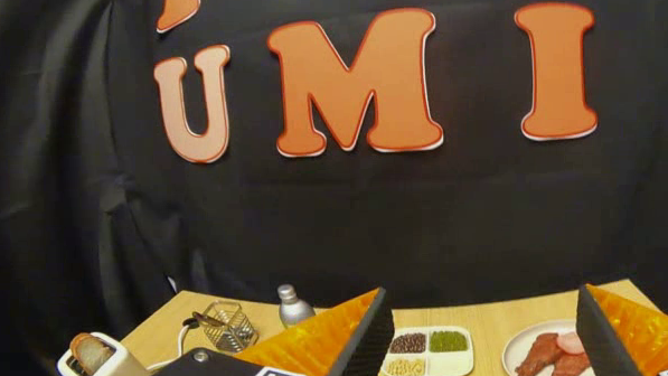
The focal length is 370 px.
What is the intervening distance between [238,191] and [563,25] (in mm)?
888

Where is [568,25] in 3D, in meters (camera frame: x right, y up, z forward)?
(0.436, 0.371, 0.540)

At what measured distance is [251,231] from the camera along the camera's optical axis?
3.241ft

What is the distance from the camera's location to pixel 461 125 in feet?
2.248

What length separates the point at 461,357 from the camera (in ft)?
1.764

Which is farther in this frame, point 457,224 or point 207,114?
point 207,114

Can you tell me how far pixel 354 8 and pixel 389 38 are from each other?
12.0 centimetres

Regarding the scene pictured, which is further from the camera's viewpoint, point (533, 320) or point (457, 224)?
point (457, 224)

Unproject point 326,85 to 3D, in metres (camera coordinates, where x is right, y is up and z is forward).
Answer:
(-0.026, 0.246, 0.769)

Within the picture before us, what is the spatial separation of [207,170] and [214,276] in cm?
41.3

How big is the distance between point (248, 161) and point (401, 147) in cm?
39.6

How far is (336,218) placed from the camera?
861 millimetres

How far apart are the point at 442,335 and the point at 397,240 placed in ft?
0.896

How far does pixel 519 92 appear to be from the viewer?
0.620 m

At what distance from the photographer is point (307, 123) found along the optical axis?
0.814 m

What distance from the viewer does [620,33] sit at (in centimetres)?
50.0

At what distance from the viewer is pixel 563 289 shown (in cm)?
70.7

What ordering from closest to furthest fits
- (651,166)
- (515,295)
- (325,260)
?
(651,166)
(515,295)
(325,260)

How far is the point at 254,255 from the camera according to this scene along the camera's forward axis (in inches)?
40.03

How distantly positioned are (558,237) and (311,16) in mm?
788

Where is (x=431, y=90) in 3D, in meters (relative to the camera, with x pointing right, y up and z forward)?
(0.187, 0.223, 0.687)

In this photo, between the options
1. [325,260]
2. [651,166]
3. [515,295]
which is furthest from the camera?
[325,260]

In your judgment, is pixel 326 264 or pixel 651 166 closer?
pixel 651 166
